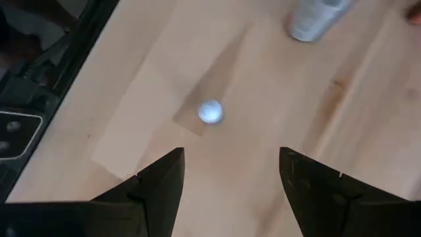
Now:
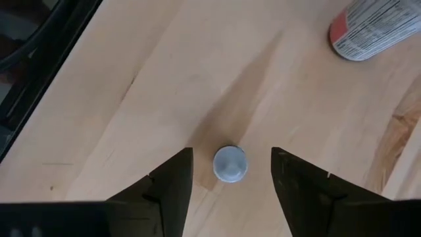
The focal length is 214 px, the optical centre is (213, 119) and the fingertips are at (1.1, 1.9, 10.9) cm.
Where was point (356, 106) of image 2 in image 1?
[305, 74]
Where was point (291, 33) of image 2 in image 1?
[257, 24]
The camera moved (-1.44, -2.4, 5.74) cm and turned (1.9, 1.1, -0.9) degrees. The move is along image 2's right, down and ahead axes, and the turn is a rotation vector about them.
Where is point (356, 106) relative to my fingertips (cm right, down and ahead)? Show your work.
Match in image 1: (305, 74)
Lens distortion: small
With the camera's turn undone = (305, 74) rotated by (-1.9, -1.1, 0.9) degrees = (300, 83)
Disparity in x = 300 - 356 = -56 px
Pixels from centre = 300 - 213 = 87 px
Depth = (focal length × move right - pixels from centre × move ahead) / disparity = (214 × (-1.44) - 87 × 5.74) / (-56) = (-308.16 - 499.38) / (-56) = -807.54 / (-56) = 14.4 cm
Right of the camera = (x - centre x) × depth / focal length = (356 - 213) × 14.4 / 214 = 9.6 cm
Down from the camera = (y - centre y) × depth / focal length = (106 - 119) × 14.4 / 214 = -0.9 cm
From the fingertips = (right, down, depth) - fingertips = (9.6, -0.9, 14.4) - (1.1, 1.9, 10.9) = (8.5, -2.8, 3.5) cm
If I closed now, would that point be between the fingertips? no
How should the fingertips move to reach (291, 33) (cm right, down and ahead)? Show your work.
Match in image 1: (257, 24)
Lens distortion: small
With the camera's turn undone = (257, 24) rotated by (-1.9, -1.1, 0.9) degrees = (254, 33)
Disparity in x = 254 - 291 = -37 px
Pixels from centre = 254 - 213 = 41 px
Depth = (focal length × move right - pixels from centre × move ahead) / disparity = (214 × (-1.44) - 41 × 5.74) / (-37) = (-308.16 - 235.34) / (-37) = -543.5 / (-37) = 14.7 cm
Right of the camera = (x - centre x) × depth / focal length = (291 - 213) × 14.7 / 214 = 5.4 cm
Down from the camera = (y - centre y) × depth / focal length = (33 - 119) × 14.7 / 214 = -5.9 cm
From the fingertips = (right, down, depth) - fingertips = (5.4, -5.9, 14.7) - (1.1, 1.9, 10.9) = (4.3, -7.8, 3.8) cm
If I closed now, would that point be between the fingertips? no
